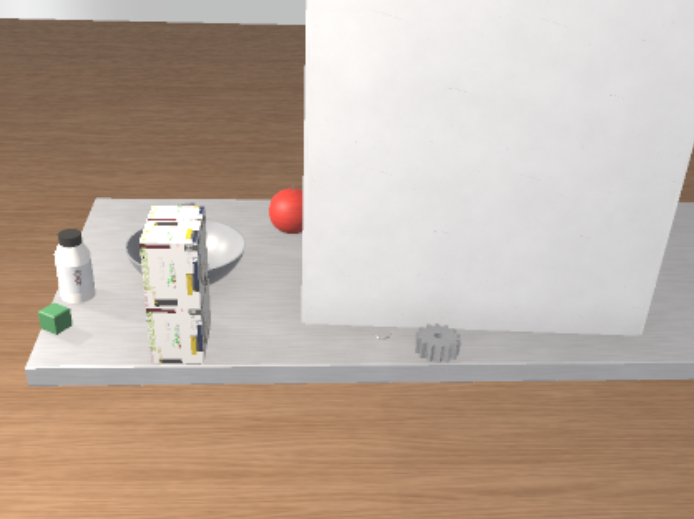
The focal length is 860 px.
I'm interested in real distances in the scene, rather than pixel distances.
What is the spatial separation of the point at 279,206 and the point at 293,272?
0.128 meters

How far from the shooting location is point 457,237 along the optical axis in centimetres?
108.0

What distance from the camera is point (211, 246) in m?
1.283

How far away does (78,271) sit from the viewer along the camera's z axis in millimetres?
1141

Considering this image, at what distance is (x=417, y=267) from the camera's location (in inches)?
43.30

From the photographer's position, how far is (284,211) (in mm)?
1334

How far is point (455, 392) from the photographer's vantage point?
84.20 inches

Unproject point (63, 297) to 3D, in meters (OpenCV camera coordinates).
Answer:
(-0.386, 0.052, 1.163)

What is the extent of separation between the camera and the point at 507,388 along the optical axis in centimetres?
216.1

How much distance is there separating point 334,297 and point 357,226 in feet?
0.352

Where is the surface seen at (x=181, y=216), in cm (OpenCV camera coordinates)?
(-19.7, -5.1, 102.8)

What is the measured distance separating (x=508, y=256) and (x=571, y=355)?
153 mm

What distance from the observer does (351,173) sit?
3.412 ft

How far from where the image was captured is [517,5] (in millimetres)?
950

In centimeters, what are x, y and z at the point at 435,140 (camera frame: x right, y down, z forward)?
(10.4, -13.9, 102.1)
